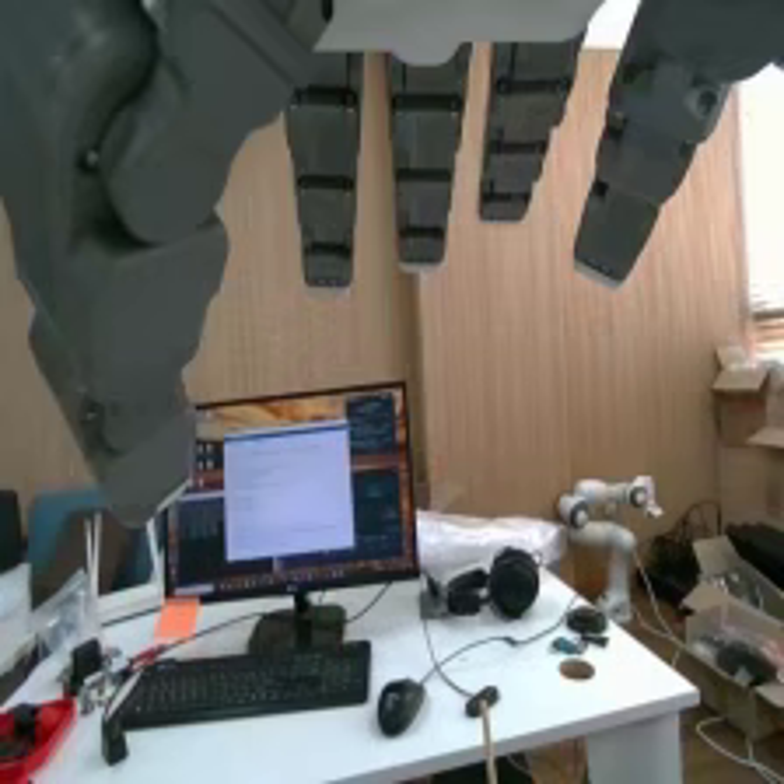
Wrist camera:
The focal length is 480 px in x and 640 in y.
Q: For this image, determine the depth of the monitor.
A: Approximately 101.7 cm.
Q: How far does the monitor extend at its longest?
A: Approximately 49.4 cm.
